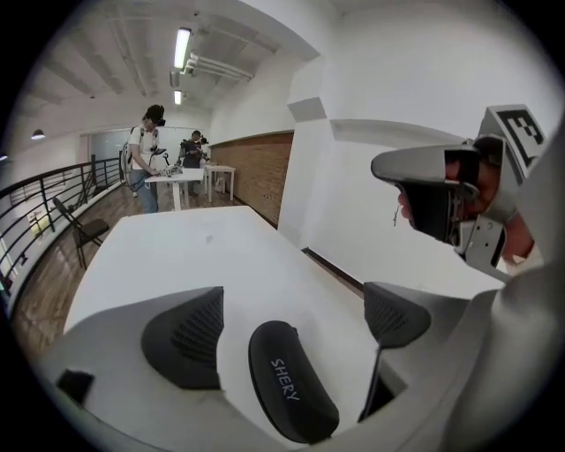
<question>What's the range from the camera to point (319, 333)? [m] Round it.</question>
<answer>about 0.18m</answer>
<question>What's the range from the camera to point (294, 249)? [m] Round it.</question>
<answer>about 0.40m</answer>
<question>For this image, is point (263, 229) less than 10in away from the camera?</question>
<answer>no</answer>
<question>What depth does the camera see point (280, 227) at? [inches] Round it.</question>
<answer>about 58in</answer>
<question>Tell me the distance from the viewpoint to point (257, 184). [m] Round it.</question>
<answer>about 2.01m</answer>
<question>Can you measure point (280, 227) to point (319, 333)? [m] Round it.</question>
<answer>about 1.31m</answer>
